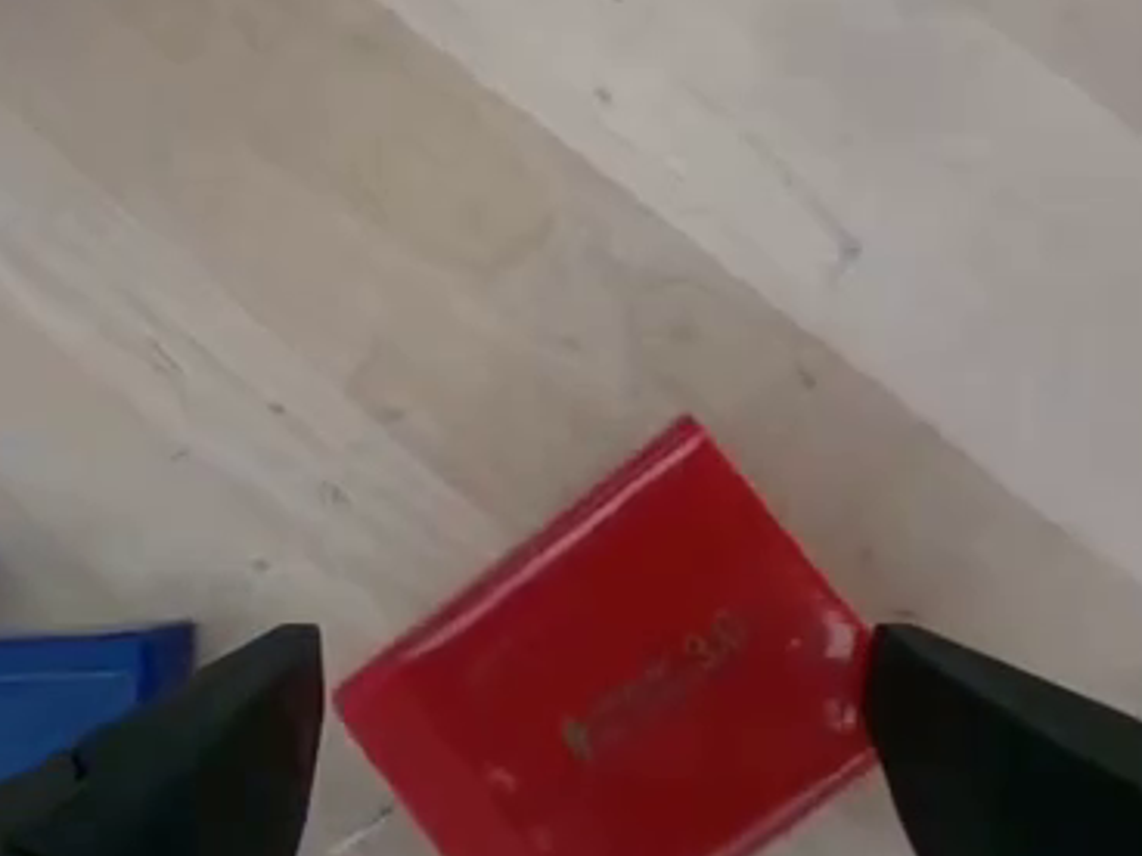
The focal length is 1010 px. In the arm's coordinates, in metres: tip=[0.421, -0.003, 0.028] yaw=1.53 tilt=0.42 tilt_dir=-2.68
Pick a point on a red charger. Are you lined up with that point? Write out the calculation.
Red charger: pixel (606, 699)
Going straight down, the gripper lands at: (595, 662)
Gap right in the image ≈ 0.001 m
Gap up in the image ≈ -0.004 m
Image right, in the arm's axes = (cos(yaw), sin(yaw)) = (cos(1.53), sin(1.53)) = (0.041, 0.999)
Image up, in the arm's axes = (-sin(yaw), cos(yaw)) = (-0.999, 0.041)
Move = gap right × image right + gap up × image up = 0.001 × (0.041, 0.999) + (-0.004) × (-0.999, 0.041) = (0.004, 0.001) m
Target = tip + move = (0.421, -0.003) + (0.004, 0.001) = (0.425, -0.002) m
Length of the move = √(0.004² + 0.001²) = 0.004 m
Lined up (within 0.02 m)? 0.004 < 0.02, so yes
